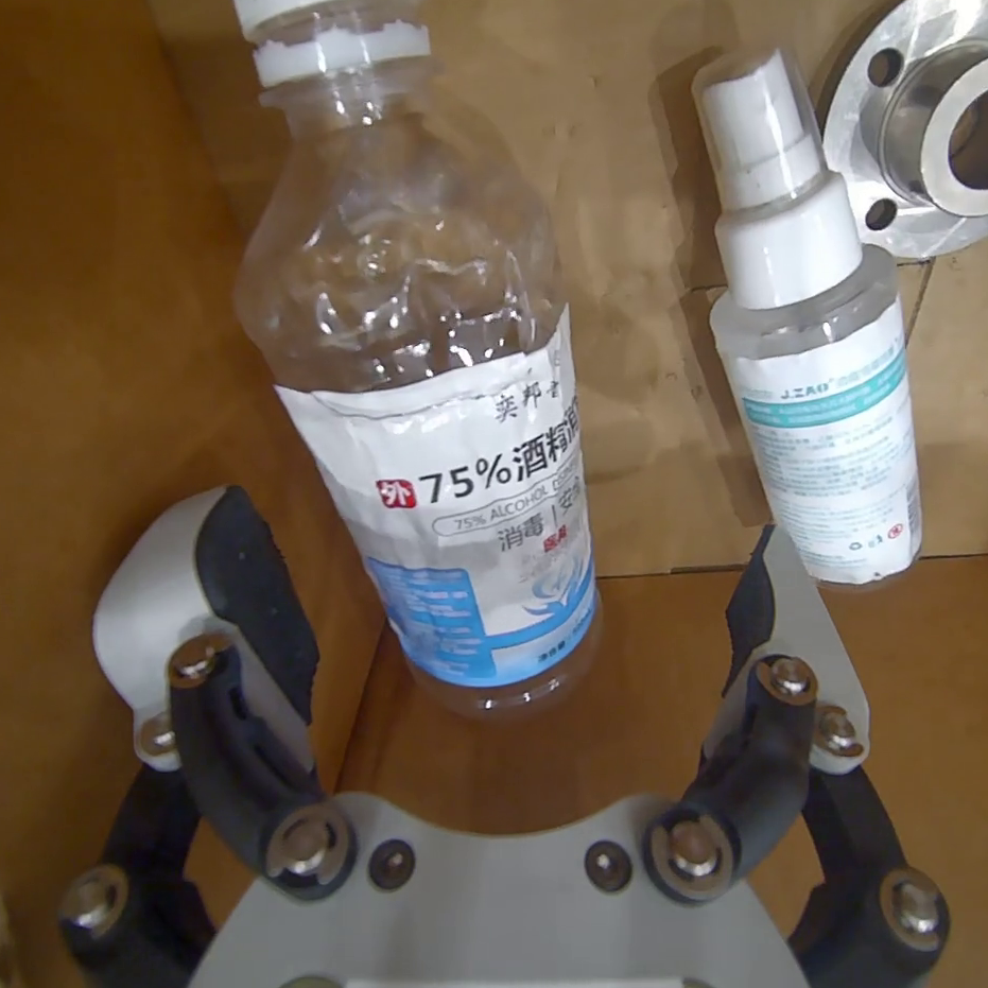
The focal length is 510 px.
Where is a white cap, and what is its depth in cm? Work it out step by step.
Position in the image: (790, 243)
Edges: (742, 54), (803, 299)
Size in the image = √((803 - 742)² + (299 - 54)²) = 252 px
True size ≈ 4.7 cm
Distance from the camera = focal length × true size / size in the image = 510 × 4.7 / 252 = 9.5 cm
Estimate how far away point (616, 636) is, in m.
0.19
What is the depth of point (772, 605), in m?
0.10
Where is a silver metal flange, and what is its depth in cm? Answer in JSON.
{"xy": [954, 110], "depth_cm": 8.7}
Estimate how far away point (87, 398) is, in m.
0.09
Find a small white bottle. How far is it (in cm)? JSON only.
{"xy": [808, 328], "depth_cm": 10.5}
